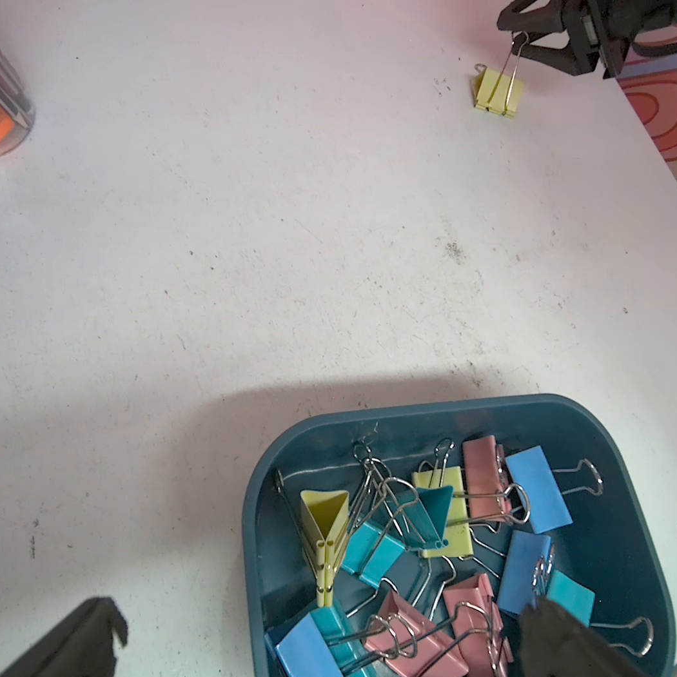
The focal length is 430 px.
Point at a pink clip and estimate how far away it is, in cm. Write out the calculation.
Pixel: (449, 667)
Edges: (395, 671), (434, 625)
Apparent size = √((434 - 395)² + (671 - 625)²) = 60 px
Physical size ≈ 3.6 cm
Distance = focal length × physical size / apparent size = 430 × 3.6 / 60 = 25.8 cm
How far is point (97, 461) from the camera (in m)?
0.24
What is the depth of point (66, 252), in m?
0.28
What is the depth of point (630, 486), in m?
0.27
